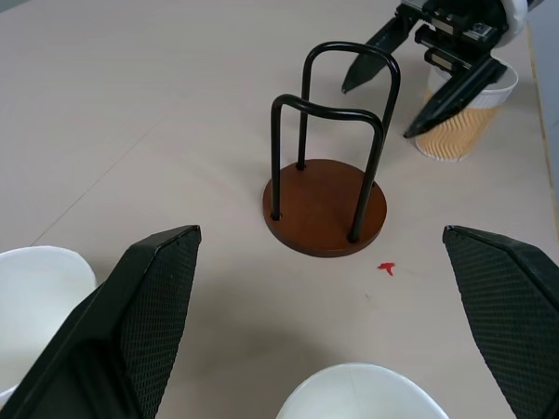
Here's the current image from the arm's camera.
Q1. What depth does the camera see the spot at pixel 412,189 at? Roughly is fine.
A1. About 0.33 m

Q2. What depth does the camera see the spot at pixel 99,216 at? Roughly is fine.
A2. About 0.31 m

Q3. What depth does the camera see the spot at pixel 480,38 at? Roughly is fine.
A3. About 0.23 m

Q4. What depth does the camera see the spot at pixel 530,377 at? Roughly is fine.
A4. About 0.07 m

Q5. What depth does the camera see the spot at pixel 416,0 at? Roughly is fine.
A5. About 0.26 m

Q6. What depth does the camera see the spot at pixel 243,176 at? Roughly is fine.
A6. About 0.34 m

